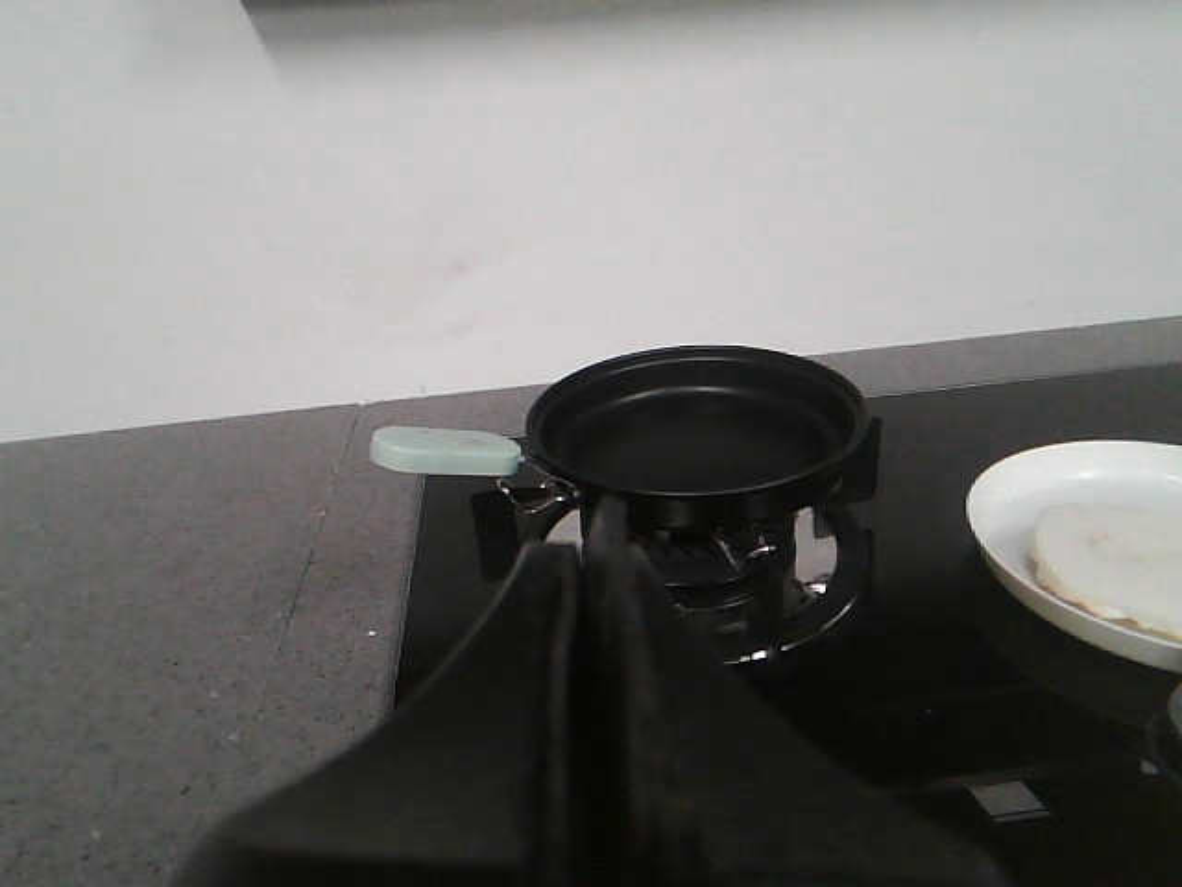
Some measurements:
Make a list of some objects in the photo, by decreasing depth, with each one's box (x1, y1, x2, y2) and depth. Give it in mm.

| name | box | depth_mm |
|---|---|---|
| black frying pan | [371, 346, 868, 529] | 479 |
| white plate | [966, 440, 1182, 673] | 476 |
| black gas stove | [393, 366, 1182, 887] | 423 |
| white flatbread | [1031, 504, 1182, 639] | 401 |

